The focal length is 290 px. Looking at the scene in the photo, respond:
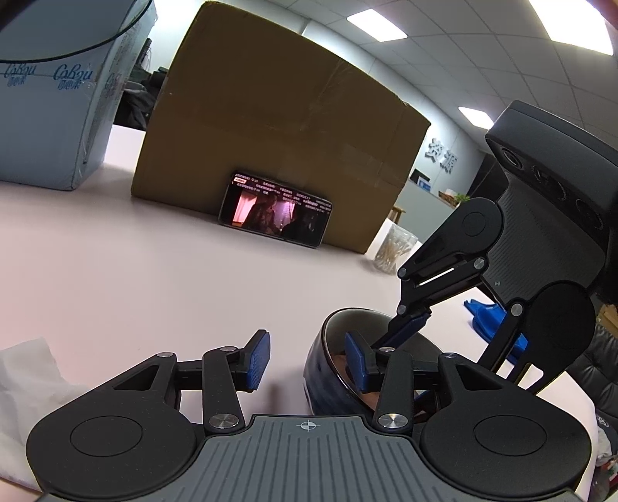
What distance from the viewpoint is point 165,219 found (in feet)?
1.08

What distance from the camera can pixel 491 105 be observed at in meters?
3.13

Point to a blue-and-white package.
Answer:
[50, 116]

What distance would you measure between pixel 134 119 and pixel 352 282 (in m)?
1.36

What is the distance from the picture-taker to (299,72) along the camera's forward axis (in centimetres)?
33.6

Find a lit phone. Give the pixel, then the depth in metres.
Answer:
(276, 212), 0.420 metres

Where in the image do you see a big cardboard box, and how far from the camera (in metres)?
(278,135), 0.377 metres

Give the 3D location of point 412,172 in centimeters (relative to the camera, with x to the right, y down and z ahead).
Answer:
(137.1, -125.6, 353.3)

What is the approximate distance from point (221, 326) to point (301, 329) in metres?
0.08

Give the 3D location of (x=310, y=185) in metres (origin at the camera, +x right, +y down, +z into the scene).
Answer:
(0.001, -0.127, 0.440)

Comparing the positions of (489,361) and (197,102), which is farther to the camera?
(197,102)

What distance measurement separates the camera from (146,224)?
0.30 metres

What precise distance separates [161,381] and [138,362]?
0.10 metres

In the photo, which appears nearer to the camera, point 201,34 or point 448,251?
point 448,251

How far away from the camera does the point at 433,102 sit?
4425mm

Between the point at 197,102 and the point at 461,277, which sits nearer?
the point at 461,277

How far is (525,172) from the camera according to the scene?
0.12 meters

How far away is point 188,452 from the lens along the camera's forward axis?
0.154ft

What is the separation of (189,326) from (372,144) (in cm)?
39.5

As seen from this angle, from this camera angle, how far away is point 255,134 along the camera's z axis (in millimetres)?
364
